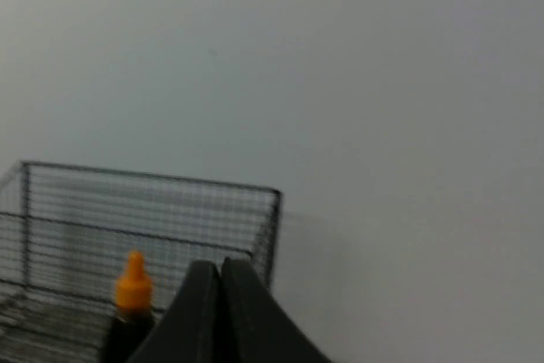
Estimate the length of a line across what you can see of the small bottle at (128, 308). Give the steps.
Real size ~ 3.2 cm
Opposite edges: (116, 306), (152, 314)
Apparent size = sqrt((152 - 116)**2 + (314 - 306)**2) = 37 px
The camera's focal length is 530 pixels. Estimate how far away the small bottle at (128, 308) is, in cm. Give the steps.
Distance = focal length * real size / apparent size = 530 * 3.2 / 37 = 45.8 cm
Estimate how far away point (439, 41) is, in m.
0.558
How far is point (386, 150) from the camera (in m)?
0.601
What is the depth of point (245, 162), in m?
0.664
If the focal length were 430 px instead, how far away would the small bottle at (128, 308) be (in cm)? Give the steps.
Distance = focal length * real size / apparent size = 430 * 3.2 / 37 = 37.2 cm
